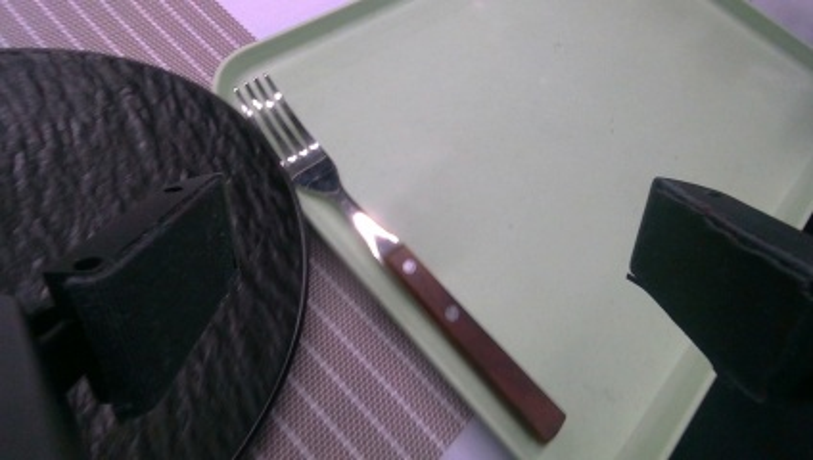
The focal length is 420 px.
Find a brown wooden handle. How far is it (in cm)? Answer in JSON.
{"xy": [537, 411], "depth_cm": 16.4}
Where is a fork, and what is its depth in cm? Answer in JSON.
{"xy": [309, 165], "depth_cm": 20.0}
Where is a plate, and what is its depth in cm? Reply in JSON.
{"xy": [117, 129], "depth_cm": 18.1}
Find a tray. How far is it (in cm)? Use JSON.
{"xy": [501, 114], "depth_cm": 23.9}
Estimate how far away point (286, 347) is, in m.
0.15
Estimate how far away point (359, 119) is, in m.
0.22
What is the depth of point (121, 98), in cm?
18.4
